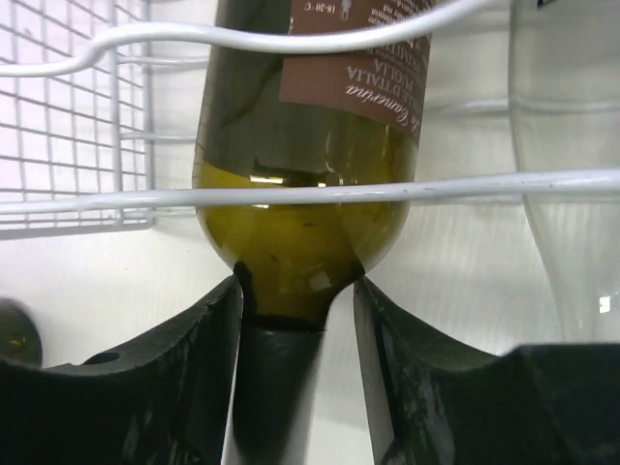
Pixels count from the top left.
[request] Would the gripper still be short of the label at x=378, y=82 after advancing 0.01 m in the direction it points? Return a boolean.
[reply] True
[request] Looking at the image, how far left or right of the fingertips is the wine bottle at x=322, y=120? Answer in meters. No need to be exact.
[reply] Right by 0.01 m.
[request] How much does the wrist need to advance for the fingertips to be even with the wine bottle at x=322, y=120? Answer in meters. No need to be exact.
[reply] About 0.01 m.
